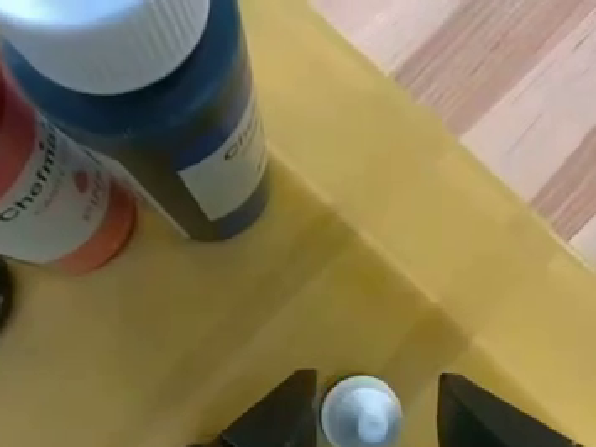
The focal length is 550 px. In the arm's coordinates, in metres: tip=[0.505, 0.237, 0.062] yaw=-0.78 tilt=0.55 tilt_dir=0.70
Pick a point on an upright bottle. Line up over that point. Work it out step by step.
Upright bottle: at (361, 415)
Where the gripper would land: (388, 400)
Error right in the image: about -0.006 m
Error up in the image: about -0.004 m
Image right, in the arm's axes = (cos(yaw), sin(yaw)) = (cos(-0.78), sin(-0.78)) = (0.711, -0.703)
Image up, in the arm's axes = (-sin(yaw), cos(yaw)) = (0.703, 0.711)
Move = error right * image right + error up * image up = -0.006 * (0.711, -0.703) + (-0.004) * (0.703, 0.711) = (-0.007, 0.001) m
Target = tip + move = (0.505, 0.237) + (-0.007, 0.001) = (0.498, 0.238) m
Length of the move = sqrt((-0.007)^2 + 0.001^2) = 0.007 m
Lined up already (within 0.02 m)? 0.007 < 0.02, so yes
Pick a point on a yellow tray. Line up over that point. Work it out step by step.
Yellow tray: at (534, 266)
Where the gripper would land: (388, 400)
Error right in the image: about 0.049 m
Error up in the image: about 0.039 m
Image right, in the arm's axes = (cos(yaw), sin(yaw)) = (cos(-0.78), sin(-0.78)) = (0.711, -0.703)
Image up, in the arm's axes = (-sin(yaw), cos(yaw)) = (0.703, 0.711)
Move = error right * image right + error up * image up = 0.049 * (0.711, -0.703) + 0.039 * (0.703, 0.711) = (0.062, -0.007) m
Target = tip + move = (0.505, 0.237) + (0.062, -0.007) = (0.567, 0.230) m
Length of the move = sqrt(0.062^2 + (-0.007)^2) = 0.062 m
Lined up already (within 0.02 m)? 0.062 >= 0.02, so no
